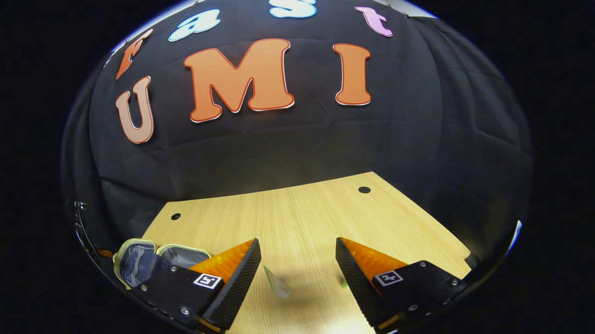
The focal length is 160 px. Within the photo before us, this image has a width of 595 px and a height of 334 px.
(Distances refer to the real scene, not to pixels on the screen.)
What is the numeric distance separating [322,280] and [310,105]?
0.605 meters

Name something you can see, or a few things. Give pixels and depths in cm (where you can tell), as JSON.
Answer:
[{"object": "table", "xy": [297, 216], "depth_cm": 53.0}, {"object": "small clear skin care tube", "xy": [276, 283]}, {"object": "open suitcase", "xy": [148, 258]}]

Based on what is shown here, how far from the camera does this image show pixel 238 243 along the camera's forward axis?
1.374 ft

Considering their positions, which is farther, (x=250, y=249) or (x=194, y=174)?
(x=194, y=174)

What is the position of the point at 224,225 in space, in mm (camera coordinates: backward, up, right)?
(-497, -237, -260)

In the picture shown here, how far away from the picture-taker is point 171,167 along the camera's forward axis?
21.12 inches

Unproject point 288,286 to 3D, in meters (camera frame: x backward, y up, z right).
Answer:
(-0.279, -0.320, -0.019)

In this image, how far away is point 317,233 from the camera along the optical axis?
449 millimetres

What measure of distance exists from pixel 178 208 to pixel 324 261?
26.73 inches

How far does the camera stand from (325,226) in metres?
0.471

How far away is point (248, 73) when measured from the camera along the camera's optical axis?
1.397 feet

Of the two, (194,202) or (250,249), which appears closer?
(250,249)

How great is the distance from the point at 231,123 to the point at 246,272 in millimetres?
532

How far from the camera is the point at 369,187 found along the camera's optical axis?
25.66 inches

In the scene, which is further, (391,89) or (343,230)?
(391,89)

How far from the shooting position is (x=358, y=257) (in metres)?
0.101

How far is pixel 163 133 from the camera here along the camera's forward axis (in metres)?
0.454

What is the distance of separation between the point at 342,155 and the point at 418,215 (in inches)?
16.68
